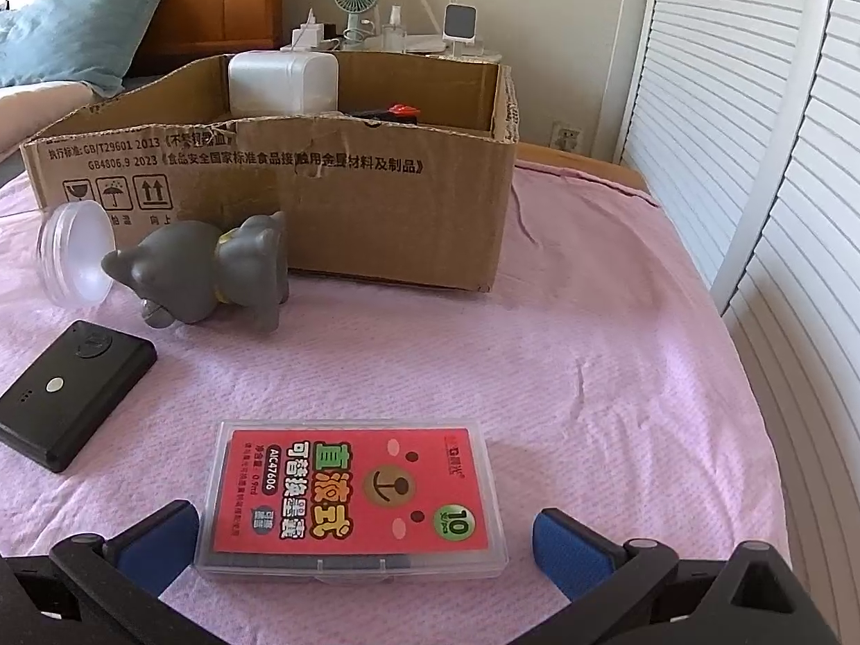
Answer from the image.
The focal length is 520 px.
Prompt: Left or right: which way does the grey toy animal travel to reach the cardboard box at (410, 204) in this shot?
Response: right

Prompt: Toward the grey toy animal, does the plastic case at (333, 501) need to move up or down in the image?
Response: up

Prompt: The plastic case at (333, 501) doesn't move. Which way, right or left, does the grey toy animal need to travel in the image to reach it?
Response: right

